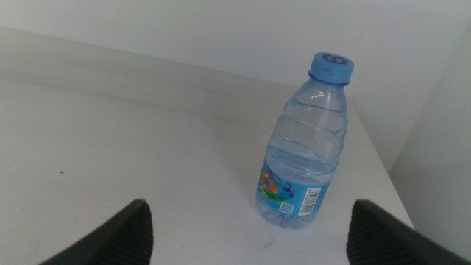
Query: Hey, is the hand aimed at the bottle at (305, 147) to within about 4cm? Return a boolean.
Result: False
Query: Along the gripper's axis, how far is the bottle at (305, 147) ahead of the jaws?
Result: 15cm
